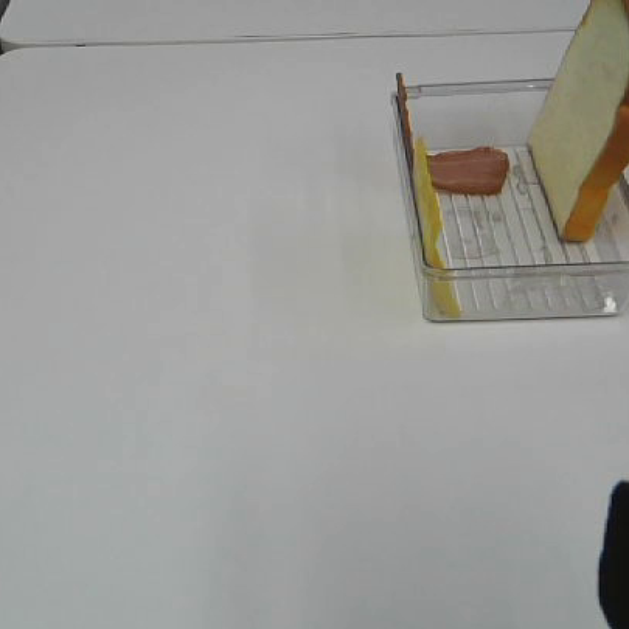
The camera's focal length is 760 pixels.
Question: How far forward is the bread slice, measured from the fingertips along where the gripper points? Tell me briefly.
Answer: 38.7 cm ahead.

Question: To get my fingers lined up with the bread slice, which way and how far do I move sideways? Tell me briefly.
Answer: Best guess: 18.7 cm to the right.

